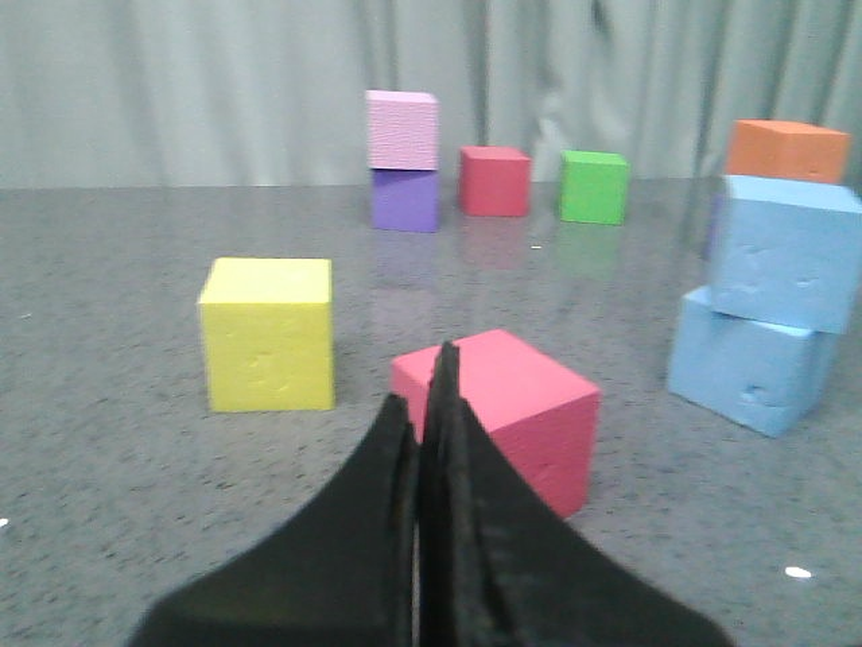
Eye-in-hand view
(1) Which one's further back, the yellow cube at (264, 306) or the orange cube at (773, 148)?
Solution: The orange cube is the farther one.
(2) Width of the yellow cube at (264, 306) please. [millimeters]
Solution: It's about 61 millimeters across.
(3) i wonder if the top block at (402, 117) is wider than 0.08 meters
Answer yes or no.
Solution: No
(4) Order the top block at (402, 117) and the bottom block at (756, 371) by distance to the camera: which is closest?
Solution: The bottom block, by the look of it.
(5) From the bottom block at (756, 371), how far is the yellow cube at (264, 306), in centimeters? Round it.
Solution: Estimated: 25 centimeters.
